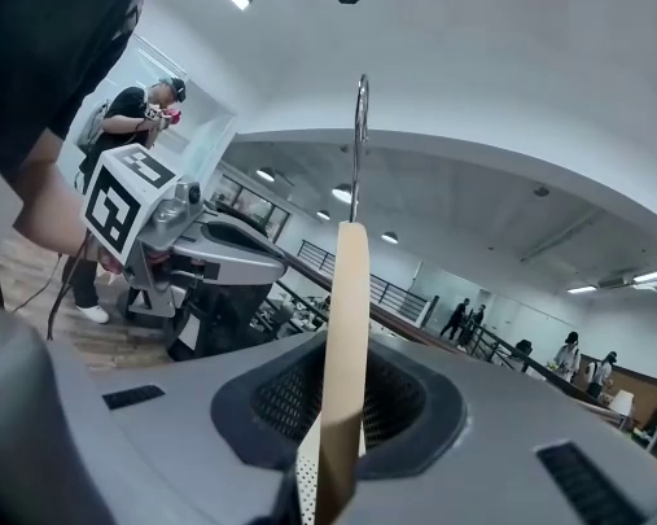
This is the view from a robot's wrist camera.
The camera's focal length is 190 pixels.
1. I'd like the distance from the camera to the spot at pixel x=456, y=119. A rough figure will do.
The spot at pixel x=456, y=119 sits about 0.96m away.
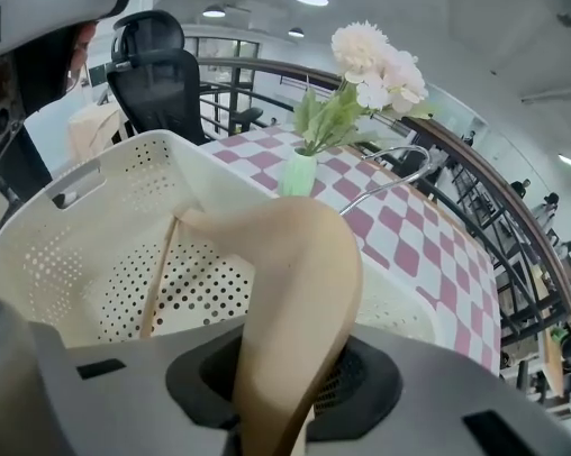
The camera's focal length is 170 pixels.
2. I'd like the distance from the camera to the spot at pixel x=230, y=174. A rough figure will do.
The spot at pixel x=230, y=174 sits about 0.14m away.
